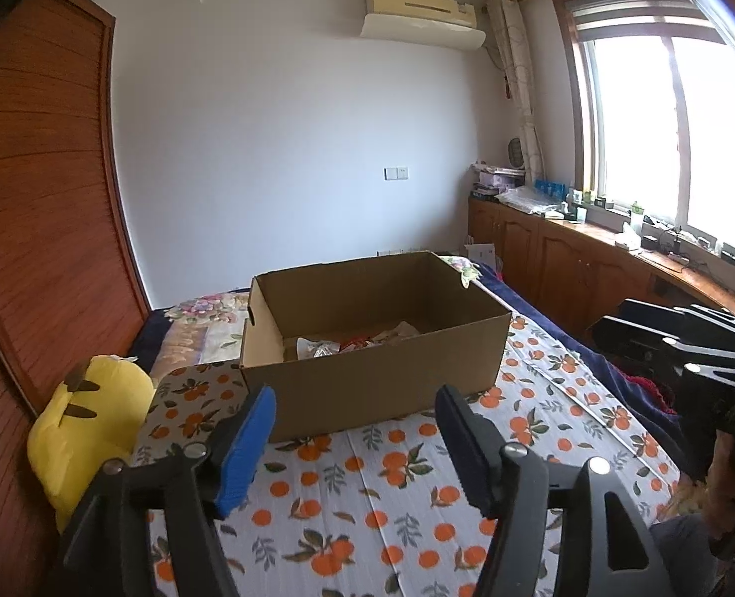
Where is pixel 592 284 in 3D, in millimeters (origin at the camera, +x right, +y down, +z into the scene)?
(1116, -80, 1218)

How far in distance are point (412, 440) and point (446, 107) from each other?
2.243 m

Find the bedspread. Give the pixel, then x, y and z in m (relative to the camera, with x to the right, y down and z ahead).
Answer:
(358, 504), at (-0.007, 0.201, 0.251)

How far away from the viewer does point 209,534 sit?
0.152 feet

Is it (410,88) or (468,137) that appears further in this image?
(468,137)

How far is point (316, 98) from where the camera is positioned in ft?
5.412

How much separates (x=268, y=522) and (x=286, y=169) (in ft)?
6.388

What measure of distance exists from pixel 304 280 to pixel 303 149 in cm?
162.6

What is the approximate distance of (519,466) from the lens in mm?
66

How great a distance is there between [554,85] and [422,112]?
38.91 inches

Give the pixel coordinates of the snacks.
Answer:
[358,343]

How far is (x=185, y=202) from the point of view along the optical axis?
1697mm

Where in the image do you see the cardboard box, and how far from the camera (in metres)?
(378, 374), 0.305 metres

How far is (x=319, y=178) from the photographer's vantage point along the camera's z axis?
1.890m

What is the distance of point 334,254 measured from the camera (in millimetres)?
2145

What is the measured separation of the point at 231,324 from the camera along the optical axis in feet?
3.454

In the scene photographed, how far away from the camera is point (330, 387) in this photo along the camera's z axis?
296mm

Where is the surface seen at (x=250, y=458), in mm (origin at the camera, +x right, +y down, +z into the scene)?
(-38, 52, 85)

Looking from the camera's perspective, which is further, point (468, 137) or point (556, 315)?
point (468, 137)

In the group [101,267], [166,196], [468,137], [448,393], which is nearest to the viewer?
[448,393]
